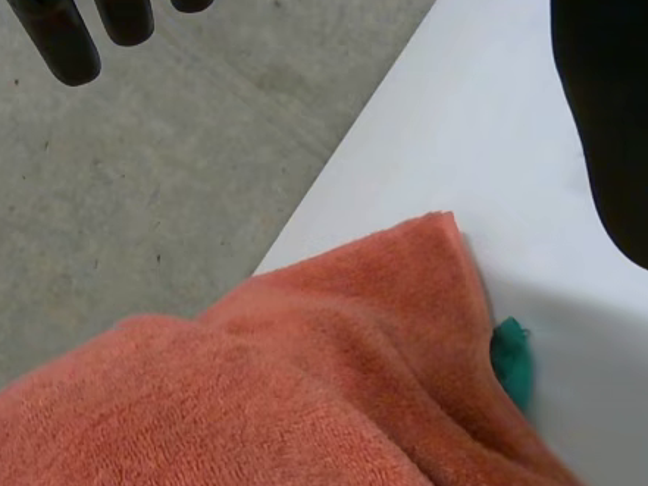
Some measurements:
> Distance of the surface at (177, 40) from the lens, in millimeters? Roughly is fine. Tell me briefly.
Maybe 600 millimetres.
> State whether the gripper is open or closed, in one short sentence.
The gripper is open.
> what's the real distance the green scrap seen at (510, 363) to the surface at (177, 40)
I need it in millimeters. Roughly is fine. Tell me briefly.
About 491 millimetres.
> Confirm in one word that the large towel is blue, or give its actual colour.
Orange
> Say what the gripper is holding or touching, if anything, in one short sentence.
The gripper does not appear to be holding or touching anything.
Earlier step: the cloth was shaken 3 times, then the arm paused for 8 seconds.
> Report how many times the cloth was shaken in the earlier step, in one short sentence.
The cloth was shaken 3 times.
